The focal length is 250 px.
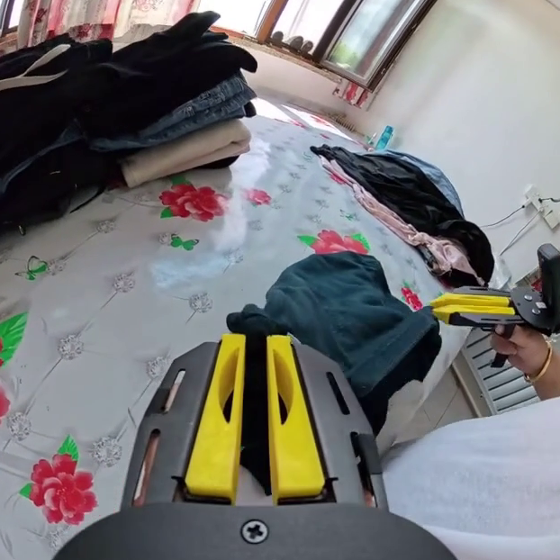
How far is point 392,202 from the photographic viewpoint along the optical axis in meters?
0.852

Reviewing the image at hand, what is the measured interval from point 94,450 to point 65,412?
0.050 m

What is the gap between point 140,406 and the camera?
211mm

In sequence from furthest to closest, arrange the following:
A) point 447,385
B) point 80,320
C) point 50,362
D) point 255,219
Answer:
point 447,385 → point 255,219 → point 80,320 → point 50,362

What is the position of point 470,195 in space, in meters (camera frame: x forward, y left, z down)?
(1.489, -1.329, -0.656)

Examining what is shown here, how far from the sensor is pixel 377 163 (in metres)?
0.948

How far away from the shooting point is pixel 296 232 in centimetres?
52.7

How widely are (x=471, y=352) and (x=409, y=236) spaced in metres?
1.505

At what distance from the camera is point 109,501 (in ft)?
0.441

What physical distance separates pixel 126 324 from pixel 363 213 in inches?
27.87

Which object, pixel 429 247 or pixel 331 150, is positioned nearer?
pixel 429 247

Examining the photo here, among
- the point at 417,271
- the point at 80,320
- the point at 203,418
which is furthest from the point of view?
the point at 417,271

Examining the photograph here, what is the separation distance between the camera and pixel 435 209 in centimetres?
79.7

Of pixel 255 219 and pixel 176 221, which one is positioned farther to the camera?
pixel 255 219

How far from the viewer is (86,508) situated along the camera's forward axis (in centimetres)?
12.0

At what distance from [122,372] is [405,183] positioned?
1.010 metres

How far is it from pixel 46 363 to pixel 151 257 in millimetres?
202

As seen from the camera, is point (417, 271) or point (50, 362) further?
point (417, 271)

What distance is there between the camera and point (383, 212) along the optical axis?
2.611 feet

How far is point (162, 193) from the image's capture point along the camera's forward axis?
45.1cm

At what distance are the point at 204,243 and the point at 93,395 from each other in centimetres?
27.9

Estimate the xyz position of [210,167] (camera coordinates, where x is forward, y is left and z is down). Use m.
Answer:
(0.568, 0.158, -0.273)

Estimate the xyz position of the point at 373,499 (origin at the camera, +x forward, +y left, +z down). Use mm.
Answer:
(48, -27, 56)
